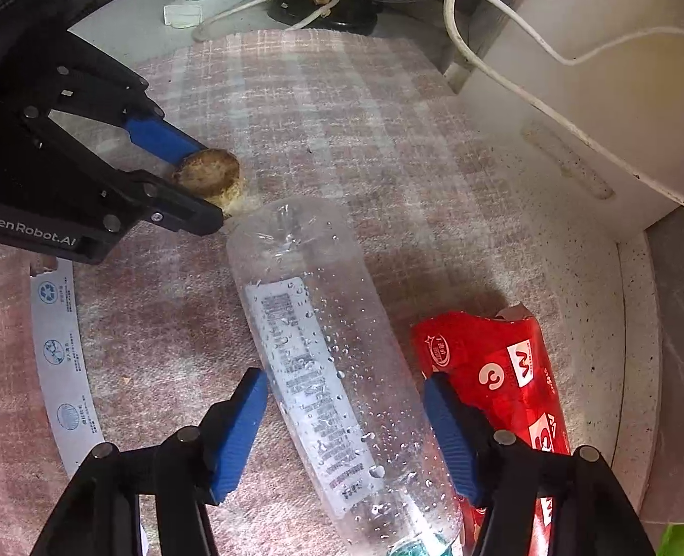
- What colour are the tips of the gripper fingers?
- The gripper fingertips are blue.
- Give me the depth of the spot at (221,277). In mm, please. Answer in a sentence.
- I'd say 148 millimeters.
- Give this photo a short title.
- Robot grippers sorting litter on cloth
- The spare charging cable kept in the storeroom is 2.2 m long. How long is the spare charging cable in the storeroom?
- The spare charging cable is 2.2 m long.
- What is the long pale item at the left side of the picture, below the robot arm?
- It is a strip of white paper or plastic with small blue symbols printed on it.
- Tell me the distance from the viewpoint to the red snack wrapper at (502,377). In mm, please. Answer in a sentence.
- It's roughly 107 millimeters from the lens.
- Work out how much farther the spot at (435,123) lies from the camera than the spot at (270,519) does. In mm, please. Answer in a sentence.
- My estimate is 112 millimeters.
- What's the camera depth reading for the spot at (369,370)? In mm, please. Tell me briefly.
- Around 150 millimeters.
